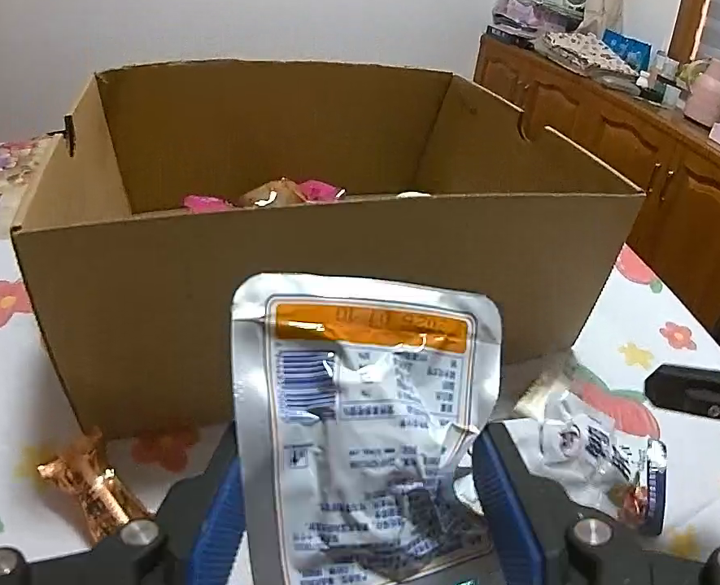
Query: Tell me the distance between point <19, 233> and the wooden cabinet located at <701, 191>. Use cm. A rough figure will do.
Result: Approximately 151cm.
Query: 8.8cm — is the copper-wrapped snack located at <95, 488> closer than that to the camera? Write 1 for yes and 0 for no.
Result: 0
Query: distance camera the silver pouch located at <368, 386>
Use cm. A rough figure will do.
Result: It's about 11cm away.
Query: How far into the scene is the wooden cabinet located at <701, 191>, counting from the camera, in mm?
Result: 1161mm.
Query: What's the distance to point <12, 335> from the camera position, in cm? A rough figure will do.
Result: 26cm.
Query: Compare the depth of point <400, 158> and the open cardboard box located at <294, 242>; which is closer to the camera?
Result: Looks like the open cardboard box located at <294, 242>.
